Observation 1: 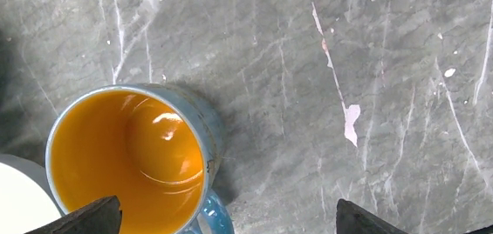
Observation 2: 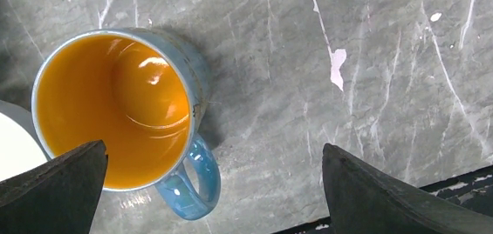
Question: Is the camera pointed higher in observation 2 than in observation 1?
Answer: no

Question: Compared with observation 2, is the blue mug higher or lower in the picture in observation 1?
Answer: lower

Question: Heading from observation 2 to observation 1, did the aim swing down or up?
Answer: up

